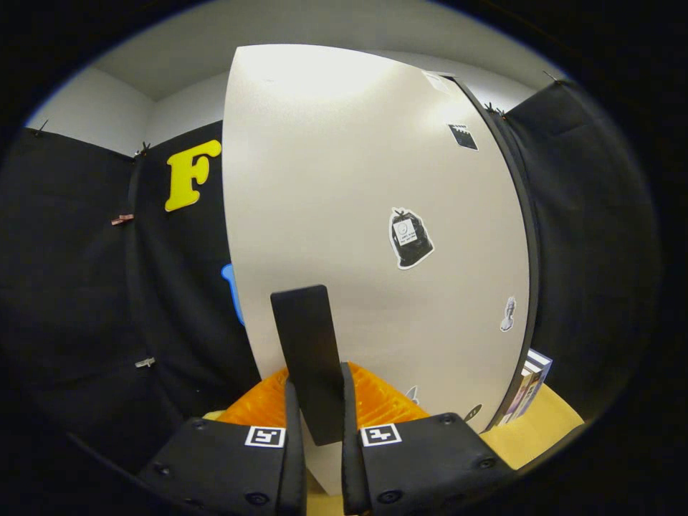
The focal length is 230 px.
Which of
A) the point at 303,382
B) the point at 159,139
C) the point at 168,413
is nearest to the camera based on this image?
the point at 303,382

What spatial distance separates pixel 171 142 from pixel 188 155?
16.3 cm

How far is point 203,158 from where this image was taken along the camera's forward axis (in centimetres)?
68.8

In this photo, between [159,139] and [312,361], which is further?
[159,139]

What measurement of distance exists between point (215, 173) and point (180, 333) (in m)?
0.684

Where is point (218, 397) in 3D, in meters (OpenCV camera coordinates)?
(-0.487, 0.639, 0.679)

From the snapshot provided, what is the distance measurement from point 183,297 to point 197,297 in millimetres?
62

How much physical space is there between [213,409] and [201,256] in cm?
73.3

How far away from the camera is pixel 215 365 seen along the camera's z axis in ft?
2.218

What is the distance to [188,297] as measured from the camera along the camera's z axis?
679mm

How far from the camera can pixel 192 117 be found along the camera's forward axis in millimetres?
703

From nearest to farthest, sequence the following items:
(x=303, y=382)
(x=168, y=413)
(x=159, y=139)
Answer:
(x=303, y=382)
(x=168, y=413)
(x=159, y=139)

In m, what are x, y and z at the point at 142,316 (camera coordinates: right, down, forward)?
(-0.757, 0.248, 0.620)

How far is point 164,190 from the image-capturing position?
678 mm

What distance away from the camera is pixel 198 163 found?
27.05 inches

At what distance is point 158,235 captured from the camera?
677 millimetres

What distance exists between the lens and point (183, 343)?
66.8 cm

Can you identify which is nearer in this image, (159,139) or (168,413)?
(168,413)

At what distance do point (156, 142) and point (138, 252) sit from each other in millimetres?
606

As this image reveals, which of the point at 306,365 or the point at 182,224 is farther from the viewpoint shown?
the point at 182,224

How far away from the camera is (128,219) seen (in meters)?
0.638

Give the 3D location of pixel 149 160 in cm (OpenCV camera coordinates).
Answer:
(-83.2, -50.9, 67.2)

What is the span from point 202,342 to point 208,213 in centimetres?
52.4
